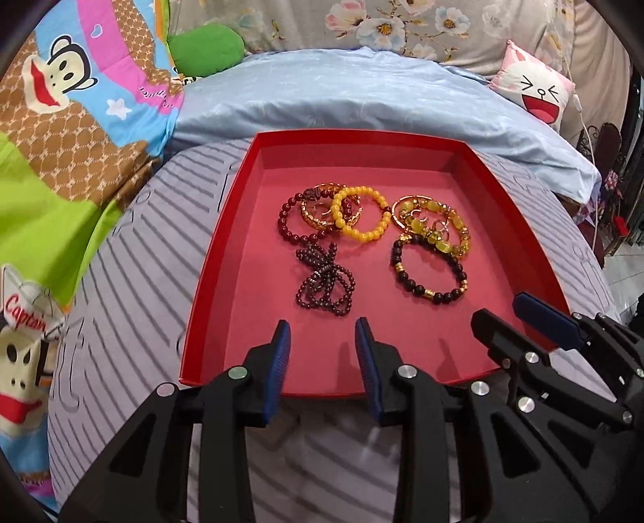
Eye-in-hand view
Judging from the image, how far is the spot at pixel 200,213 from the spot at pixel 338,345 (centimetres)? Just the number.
19.4
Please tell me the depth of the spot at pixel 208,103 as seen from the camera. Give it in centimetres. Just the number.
38.6
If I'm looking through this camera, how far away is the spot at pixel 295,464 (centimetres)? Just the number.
10.8
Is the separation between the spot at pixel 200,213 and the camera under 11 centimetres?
No
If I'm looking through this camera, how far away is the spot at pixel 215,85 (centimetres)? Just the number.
51.0
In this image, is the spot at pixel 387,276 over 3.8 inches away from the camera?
Yes
